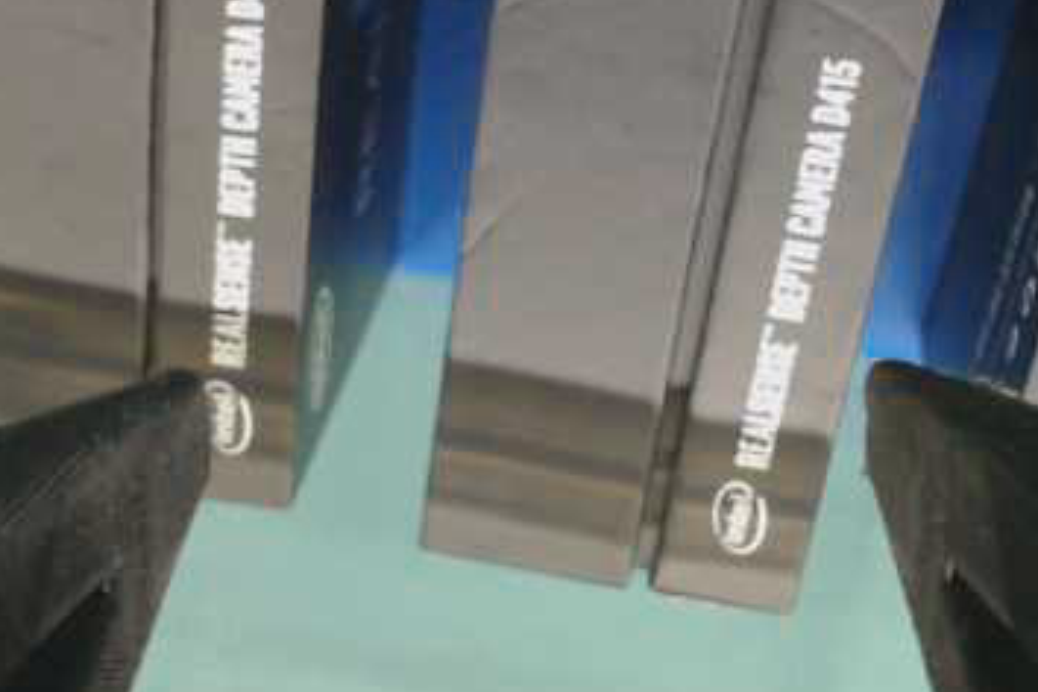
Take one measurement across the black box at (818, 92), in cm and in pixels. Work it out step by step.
Actual size ~ 1.9 cm
Opposite edges: (758, 79), (913, 113)
Size in pixels = sqrt((913 - 758)**2 + (113 - 79)**2) = 159 px
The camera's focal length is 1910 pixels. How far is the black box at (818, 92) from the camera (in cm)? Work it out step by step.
Distance from the camera = focal length * actual size / size in pixels = 1910 * 1.9 / 159 = 22.8 cm
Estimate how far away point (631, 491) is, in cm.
26.2
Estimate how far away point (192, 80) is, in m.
0.24
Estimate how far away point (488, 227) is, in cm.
24.9
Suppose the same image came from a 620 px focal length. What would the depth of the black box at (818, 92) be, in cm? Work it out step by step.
Distance from the camera = focal length * actual size / size in pixels = 620 * 1.9 / 159 = 7.4 cm
